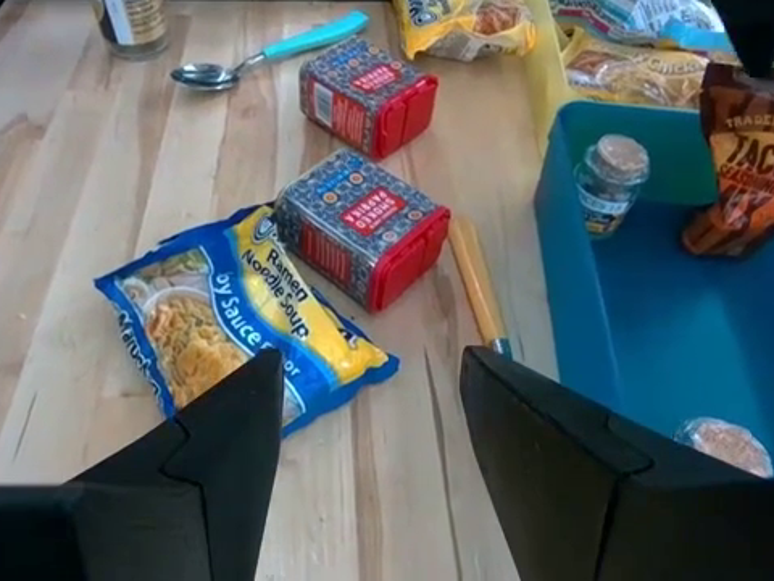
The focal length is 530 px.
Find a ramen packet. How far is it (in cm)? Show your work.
Pixel: (213, 299)
Endpoints: (151, 381), (312, 288)
Size in the image = sqrt((312 - 151)^2 + (381 - 288)^2) = 186 px
Actual size: about 9.4 cm
Distance = focal length * actual size / size in the image = 530 * 9.4 / 186 = 26.8 cm
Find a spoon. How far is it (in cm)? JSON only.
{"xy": [202, 75], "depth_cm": 42.3}
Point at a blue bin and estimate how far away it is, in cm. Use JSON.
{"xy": [697, 338], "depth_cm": 30.7}
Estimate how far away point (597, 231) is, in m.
0.338
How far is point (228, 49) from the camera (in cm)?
47.0
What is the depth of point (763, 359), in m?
0.299
